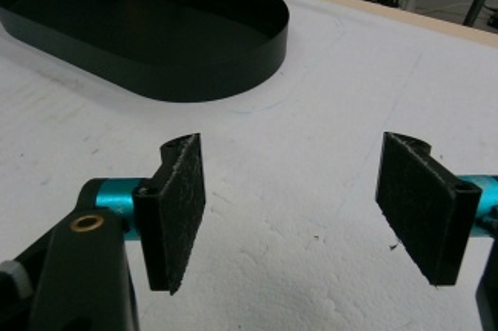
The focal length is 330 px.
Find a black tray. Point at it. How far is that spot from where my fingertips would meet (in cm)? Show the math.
Where the fingertips would meet: pixel (291, 195), depth ≈ 11.2 cm
Black tray: pixel (184, 46), depth ≈ 28.9 cm
Ahead = object depth - fingertip depth = 28.9 - 11.2 = 17.7 cm
Right of the fingertips ≈ -7.8 cm
Down from the fingertips ≈ -11.9 cm
Straight-line distance = √(ahead² + right² + down²) = √(17.7² + (-7.8)² + (-11.9)²) = 22.7 cm
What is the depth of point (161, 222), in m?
0.075
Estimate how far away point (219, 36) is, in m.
0.303
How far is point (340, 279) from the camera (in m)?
0.156
